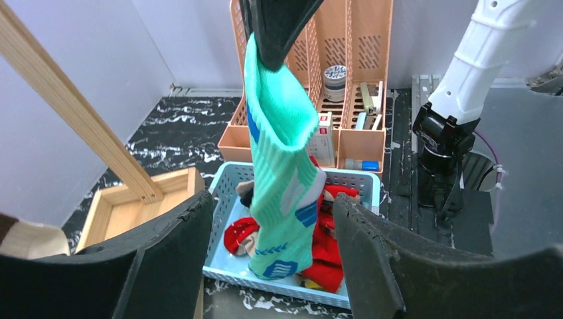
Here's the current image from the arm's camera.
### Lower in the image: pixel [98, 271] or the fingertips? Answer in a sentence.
In the image, pixel [98, 271] appears lower than the fingertips.

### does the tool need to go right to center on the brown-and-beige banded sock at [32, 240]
no

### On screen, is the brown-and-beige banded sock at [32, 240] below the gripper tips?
Yes.

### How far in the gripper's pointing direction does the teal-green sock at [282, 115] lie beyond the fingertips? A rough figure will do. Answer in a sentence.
It's 4 centimeters.

